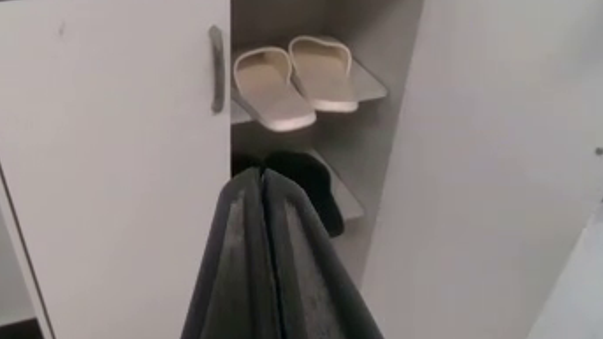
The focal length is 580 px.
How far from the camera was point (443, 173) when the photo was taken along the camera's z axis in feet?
2.300

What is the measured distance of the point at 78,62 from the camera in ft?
1.557

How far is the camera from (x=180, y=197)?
60.1 centimetres

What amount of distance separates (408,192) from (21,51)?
481 mm

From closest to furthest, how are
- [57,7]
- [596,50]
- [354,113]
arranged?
[57,7] → [596,50] → [354,113]

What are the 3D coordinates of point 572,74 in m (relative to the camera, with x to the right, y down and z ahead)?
(0.232, -0.081, 0.563)

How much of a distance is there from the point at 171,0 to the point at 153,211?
0.220 metres

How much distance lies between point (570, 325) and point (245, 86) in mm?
800

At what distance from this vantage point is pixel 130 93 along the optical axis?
0.513 metres

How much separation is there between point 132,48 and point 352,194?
44.7cm

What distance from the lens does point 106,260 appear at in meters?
0.610

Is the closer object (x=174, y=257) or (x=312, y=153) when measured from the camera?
(x=174, y=257)

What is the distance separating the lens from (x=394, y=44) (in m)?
0.692

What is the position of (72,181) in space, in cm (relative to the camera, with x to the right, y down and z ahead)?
(-21.8, 1.1, 53.7)

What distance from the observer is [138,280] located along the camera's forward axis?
0.646 meters

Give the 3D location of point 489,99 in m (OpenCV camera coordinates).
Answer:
(0.182, -0.068, 0.624)

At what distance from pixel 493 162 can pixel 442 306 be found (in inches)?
8.92

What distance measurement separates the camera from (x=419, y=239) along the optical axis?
76.9cm

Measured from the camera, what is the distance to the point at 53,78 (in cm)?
47.3

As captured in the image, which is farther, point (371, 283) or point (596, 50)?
point (371, 283)

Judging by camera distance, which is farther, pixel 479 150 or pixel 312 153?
pixel 312 153

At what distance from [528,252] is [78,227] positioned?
1.551 feet

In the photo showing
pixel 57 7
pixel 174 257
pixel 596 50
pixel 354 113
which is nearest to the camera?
pixel 57 7
